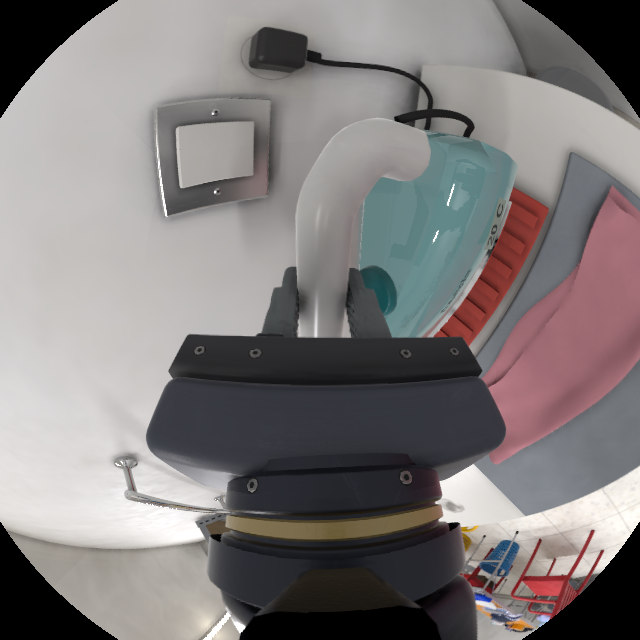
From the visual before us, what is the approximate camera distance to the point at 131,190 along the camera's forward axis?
0.103 meters

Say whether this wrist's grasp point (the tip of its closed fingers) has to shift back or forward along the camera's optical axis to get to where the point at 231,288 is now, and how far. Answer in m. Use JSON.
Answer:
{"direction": "forward", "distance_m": 0.049}

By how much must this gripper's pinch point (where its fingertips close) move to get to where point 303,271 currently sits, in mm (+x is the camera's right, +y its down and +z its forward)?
(-10, 4, -46)

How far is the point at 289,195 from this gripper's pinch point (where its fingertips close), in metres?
0.093

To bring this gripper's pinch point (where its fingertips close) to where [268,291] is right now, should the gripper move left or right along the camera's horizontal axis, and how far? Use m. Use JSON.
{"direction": "left", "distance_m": 0.057}

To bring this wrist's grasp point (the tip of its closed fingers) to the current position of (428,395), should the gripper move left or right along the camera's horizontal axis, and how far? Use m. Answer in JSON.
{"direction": "right", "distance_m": 0.030}

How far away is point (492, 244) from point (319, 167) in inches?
5.07

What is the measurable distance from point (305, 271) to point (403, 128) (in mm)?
93

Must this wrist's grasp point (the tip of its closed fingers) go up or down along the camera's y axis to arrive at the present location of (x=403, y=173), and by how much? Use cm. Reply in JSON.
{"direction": "up", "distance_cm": 5.0}

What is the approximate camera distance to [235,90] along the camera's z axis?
0.318ft

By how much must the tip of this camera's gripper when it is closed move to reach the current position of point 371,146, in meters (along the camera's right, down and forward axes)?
(0.021, -0.047, -0.083)

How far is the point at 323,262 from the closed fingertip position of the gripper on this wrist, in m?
0.054

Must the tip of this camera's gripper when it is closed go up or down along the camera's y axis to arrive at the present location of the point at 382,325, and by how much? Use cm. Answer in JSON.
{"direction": "down", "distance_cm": 3.2}

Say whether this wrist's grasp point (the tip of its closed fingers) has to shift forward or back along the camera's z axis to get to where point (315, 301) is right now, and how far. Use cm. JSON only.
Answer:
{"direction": "back", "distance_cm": 3.7}

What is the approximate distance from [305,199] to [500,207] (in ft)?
0.412

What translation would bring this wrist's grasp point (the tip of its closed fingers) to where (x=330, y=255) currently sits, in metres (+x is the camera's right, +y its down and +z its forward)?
(0.003, -0.001, -0.056)

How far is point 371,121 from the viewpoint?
0.254 ft

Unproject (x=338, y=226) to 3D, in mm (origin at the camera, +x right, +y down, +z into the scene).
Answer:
(8, -42, 96)

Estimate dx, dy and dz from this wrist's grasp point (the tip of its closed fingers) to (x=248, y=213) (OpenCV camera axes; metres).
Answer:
(-0.063, -0.062, 0.013)

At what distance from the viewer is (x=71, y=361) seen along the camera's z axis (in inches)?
4.87
